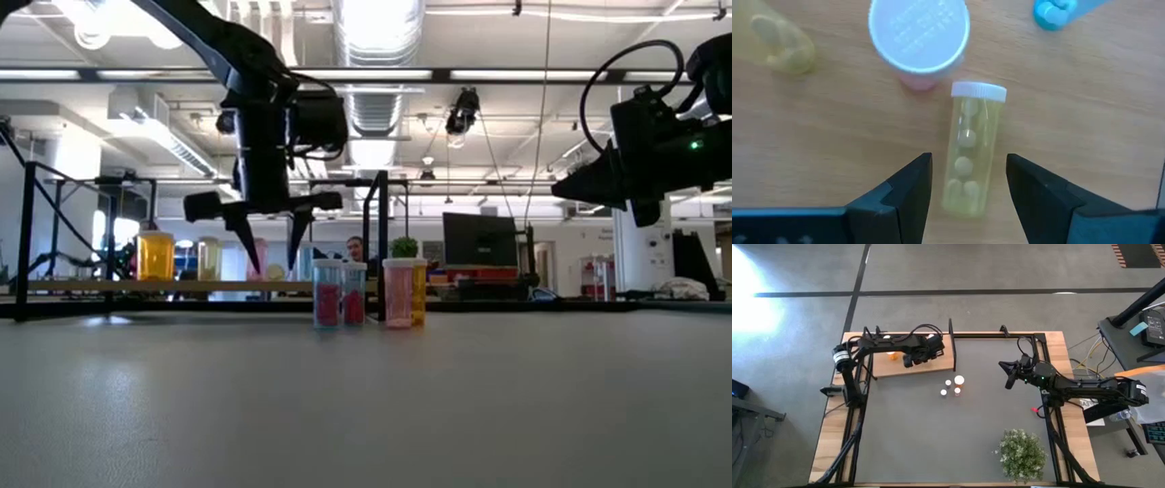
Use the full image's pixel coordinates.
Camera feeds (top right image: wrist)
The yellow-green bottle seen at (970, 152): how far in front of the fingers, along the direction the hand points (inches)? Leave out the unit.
0.2
